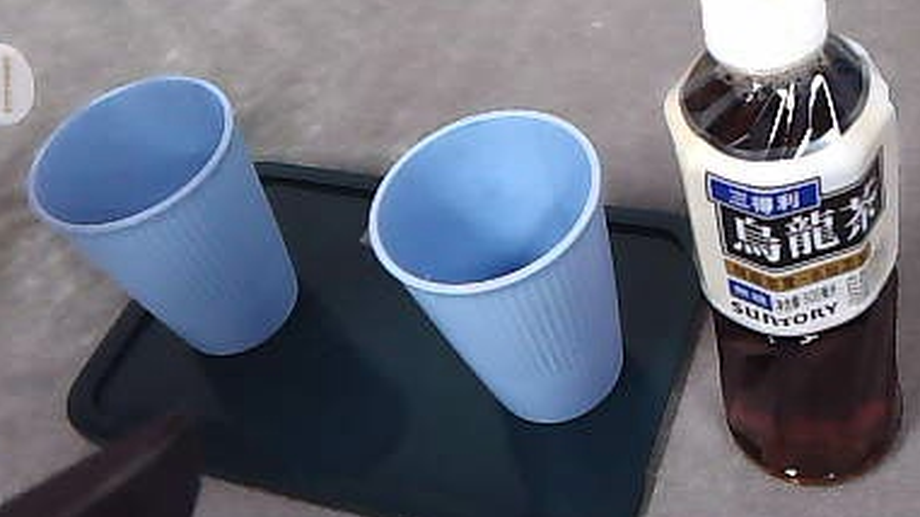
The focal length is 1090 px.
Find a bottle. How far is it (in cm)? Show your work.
Pixel: (781, 122)
Endpoints: (694, 234), (898, 194)
Span in pixels = √((898 − 694)² + (234 − 194)²) = 208 px
Real span ≈ 5.7 cm
Depth = focal length × real span / span in pixels = 1090 × 5.7 / 208 = 29.9 cm
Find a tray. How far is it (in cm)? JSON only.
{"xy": [356, 414], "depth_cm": 45.1}
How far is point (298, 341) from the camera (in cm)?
48.3
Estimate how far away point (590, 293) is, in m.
0.381
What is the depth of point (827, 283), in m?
0.309
